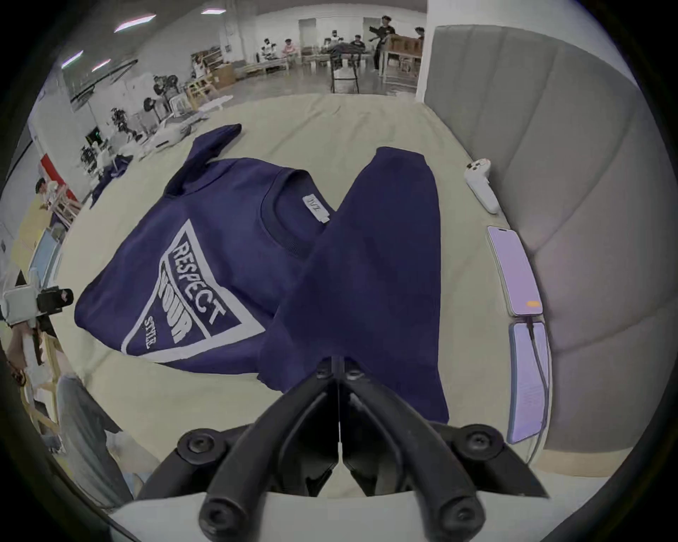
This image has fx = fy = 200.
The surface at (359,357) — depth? The camera is 18.3 centimeters from the surface at (359,357).
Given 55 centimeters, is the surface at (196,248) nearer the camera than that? yes
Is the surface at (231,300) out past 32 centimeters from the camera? no
